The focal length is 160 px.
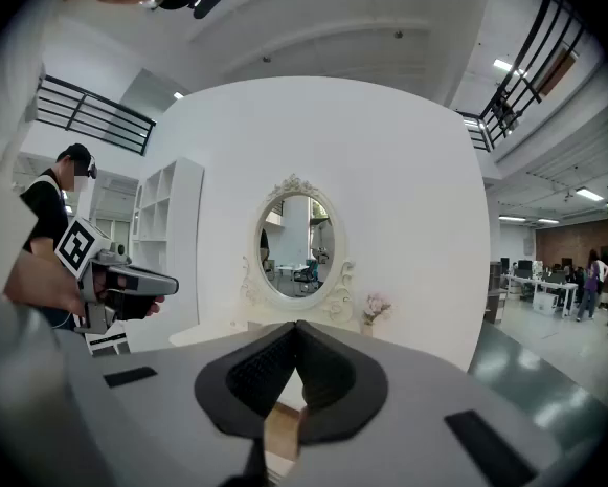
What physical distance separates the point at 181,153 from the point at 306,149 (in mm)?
1440

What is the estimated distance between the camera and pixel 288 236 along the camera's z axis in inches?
34.42

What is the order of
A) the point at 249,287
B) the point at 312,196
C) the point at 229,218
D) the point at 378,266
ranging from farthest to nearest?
the point at 229,218 > the point at 249,287 > the point at 312,196 > the point at 378,266

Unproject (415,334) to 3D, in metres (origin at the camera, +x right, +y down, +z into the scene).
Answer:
(0.530, 0.423, 0.595)

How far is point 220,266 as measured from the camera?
1.004m

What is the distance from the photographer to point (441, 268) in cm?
58.7

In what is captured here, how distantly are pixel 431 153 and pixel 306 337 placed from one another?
0.971 meters

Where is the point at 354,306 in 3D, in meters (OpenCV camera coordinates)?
(0.238, 0.295, 0.700)

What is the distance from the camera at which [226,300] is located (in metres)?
0.979

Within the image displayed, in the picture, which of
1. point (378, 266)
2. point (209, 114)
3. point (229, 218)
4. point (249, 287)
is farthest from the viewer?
point (209, 114)

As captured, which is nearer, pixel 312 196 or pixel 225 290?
pixel 312 196

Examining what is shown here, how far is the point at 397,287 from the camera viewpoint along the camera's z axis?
644 mm

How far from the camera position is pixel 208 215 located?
107.2 centimetres

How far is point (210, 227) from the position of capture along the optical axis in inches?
41.51

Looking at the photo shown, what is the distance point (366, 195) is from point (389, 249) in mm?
273

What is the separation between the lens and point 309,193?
2.545ft

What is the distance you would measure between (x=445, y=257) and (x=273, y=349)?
83.2 centimetres

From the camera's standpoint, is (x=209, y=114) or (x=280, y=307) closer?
(x=280, y=307)

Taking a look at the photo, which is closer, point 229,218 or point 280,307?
point 280,307

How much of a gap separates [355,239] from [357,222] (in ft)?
0.259

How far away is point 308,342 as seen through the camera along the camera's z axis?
0.282 ft

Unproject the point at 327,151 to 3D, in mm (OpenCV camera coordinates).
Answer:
(125, -493, 783)

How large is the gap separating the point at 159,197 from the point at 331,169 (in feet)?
4.475
